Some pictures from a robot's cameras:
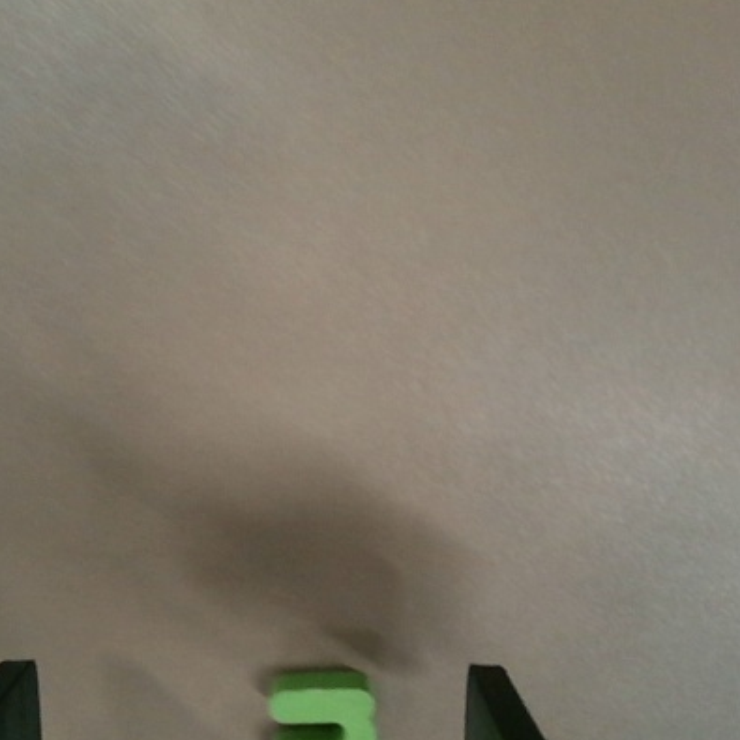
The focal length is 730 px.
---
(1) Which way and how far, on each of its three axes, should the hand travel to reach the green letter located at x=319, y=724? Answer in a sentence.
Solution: The three-part move needed to put the fingertips on the green letter located at x=319, y=724 is 0.015 m right, 0.008 m down and 0.008 m forward.
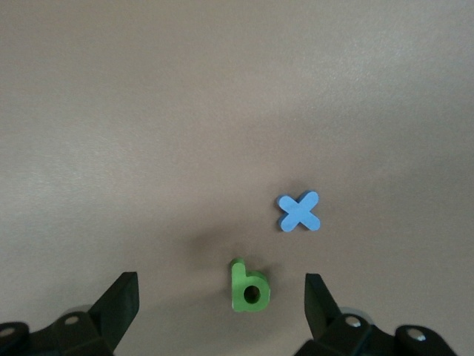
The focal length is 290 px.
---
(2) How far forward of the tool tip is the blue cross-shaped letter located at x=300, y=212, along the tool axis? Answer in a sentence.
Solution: Ignoring sideways offset, the blue cross-shaped letter located at x=300, y=212 is ahead of the fingertips along the gripper's pointing direction by 0.013 m.
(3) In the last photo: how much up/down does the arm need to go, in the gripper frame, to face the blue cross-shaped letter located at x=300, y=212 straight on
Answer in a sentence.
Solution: Measured in the wrist cam image, the blue cross-shaped letter located at x=300, y=212's vertical distance from the end effector's aim line is 0.042 m up.
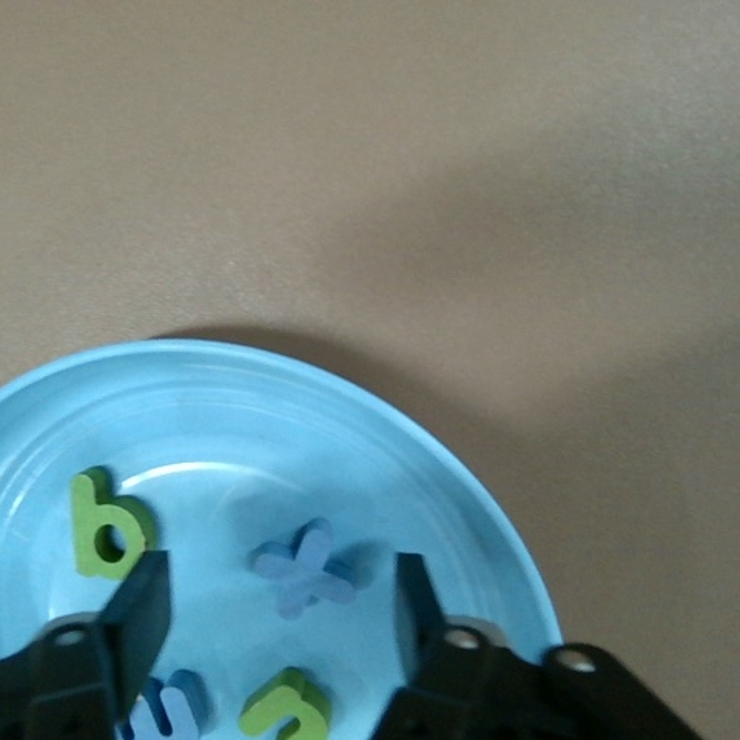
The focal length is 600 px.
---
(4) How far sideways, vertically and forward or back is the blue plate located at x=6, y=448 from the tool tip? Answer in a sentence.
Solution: The move that takes the tool tip to the blue plate located at x=6, y=448, in its own frame, is 0.082 m left, 0.040 m up and 0.016 m forward.
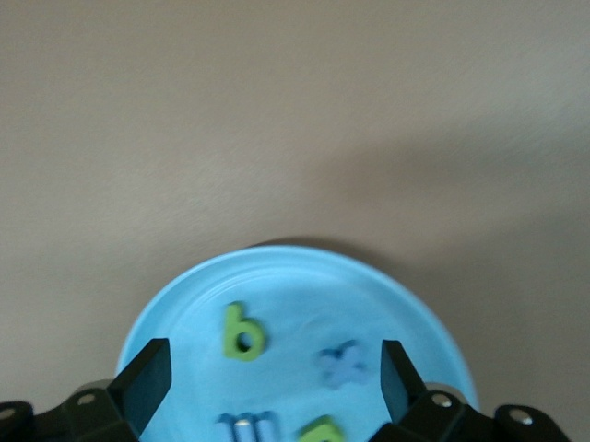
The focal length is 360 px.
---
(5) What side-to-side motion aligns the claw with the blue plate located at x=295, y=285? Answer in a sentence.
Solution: The side offset from the fingertips to the blue plate located at x=295, y=285 works out to 0.009 m right.
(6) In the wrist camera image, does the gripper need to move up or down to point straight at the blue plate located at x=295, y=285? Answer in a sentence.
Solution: Pointing the TCP at the blue plate located at x=295, y=285 means moving it in the image up.
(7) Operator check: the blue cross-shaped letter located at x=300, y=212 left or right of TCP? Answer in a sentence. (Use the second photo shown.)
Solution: With the gripper as reference, the blue cross-shaped letter located at x=300, y=212 sits to the right.
